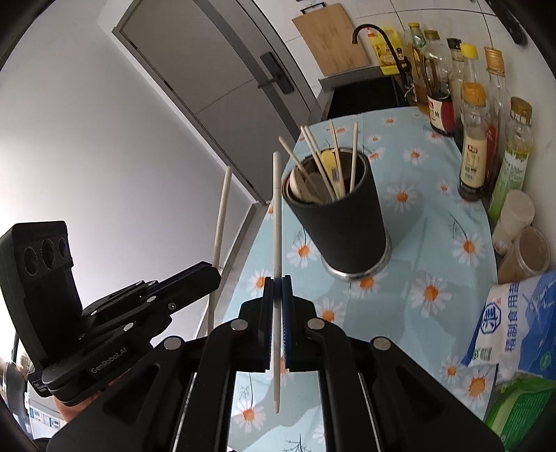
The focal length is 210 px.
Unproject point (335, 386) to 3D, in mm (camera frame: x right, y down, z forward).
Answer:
(18, 46, 49)

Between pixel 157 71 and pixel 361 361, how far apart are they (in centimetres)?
175.6

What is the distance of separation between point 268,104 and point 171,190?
0.880 metres

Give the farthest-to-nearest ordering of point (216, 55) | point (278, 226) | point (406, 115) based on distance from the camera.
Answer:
point (216, 55) > point (406, 115) > point (278, 226)

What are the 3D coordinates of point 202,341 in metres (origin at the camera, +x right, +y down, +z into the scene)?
(-0.029, 0.044, 0.072)

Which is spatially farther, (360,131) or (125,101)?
(125,101)

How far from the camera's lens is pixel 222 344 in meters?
0.067

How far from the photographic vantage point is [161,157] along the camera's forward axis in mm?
1287

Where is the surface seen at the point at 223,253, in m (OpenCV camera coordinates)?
(-0.442, 0.198, 1.772)

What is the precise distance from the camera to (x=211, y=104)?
1.244 m

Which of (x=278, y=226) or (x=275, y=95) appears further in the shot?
(x=275, y=95)

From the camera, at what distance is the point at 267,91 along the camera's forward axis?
107.8 cm

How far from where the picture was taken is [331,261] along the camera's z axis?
0.302 meters

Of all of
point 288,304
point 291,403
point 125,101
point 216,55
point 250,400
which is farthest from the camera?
point 125,101

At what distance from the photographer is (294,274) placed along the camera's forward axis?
0.370 m

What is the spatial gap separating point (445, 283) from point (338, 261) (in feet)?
0.546

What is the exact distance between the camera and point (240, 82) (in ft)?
3.474

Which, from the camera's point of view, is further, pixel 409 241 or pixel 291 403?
pixel 409 241

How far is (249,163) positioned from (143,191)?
85.6cm

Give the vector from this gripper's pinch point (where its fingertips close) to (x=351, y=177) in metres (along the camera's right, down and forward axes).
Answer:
(0.090, -0.100, 0.111)

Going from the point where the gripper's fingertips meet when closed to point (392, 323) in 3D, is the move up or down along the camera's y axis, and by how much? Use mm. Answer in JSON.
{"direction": "down", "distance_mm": 88}

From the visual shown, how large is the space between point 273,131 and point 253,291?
1224 millimetres

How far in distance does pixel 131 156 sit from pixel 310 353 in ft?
4.928

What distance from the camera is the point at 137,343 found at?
0.269 feet

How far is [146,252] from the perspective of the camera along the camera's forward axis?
1213 mm

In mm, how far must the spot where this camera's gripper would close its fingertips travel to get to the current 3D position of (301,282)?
233

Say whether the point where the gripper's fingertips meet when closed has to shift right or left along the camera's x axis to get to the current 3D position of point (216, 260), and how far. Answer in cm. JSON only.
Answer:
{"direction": "left", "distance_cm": 4.3}
